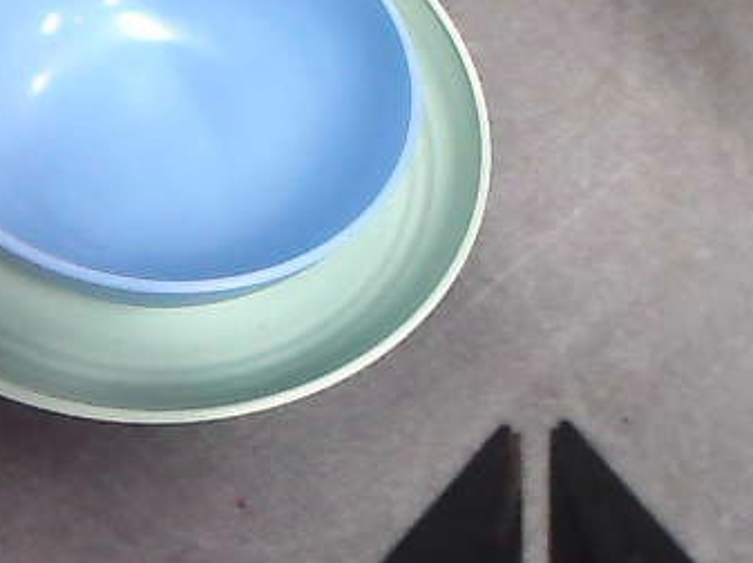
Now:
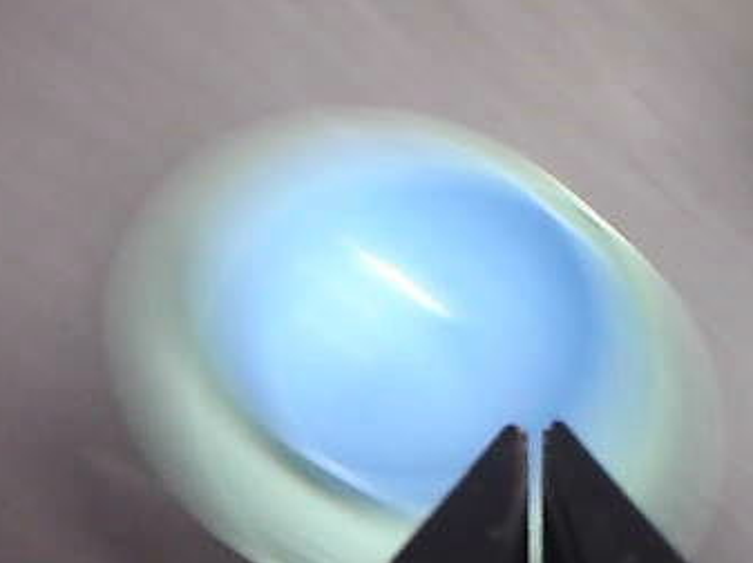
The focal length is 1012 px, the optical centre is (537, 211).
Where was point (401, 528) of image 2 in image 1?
[138, 320]
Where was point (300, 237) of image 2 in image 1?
out of view
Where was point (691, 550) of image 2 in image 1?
[484, 346]
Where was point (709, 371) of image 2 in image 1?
[519, 153]
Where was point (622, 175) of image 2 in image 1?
out of view
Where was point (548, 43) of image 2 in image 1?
out of view
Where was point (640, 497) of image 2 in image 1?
[431, 287]
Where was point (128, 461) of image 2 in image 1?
out of view
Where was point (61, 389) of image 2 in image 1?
out of view
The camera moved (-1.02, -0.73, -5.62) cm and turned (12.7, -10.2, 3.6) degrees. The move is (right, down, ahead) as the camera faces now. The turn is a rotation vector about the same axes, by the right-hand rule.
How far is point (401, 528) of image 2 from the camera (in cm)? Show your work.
In image 1: (138, 320)
Lens distortion: small
Without the rotation = (138, 320) rotated by (-12.7, 10.2, -3.6) degrees = (335, 564)
Disparity in x = 335 - 401 = -66 px
Pixels from centre = 335 - 537 = -202 px
Depth = (focal length · move right - pixels from centre · move ahead) / disparity = (1012 · (-1.02) - (-202) · (-5.62)) / (-66) = (-1032.24 - 1135.24) / (-66) = -2167.48 / (-66) = 32.8 cm
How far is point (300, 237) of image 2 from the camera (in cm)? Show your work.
In image 1: out of view, so can't triangulate
Depth by eye ≈ 38.3 cm
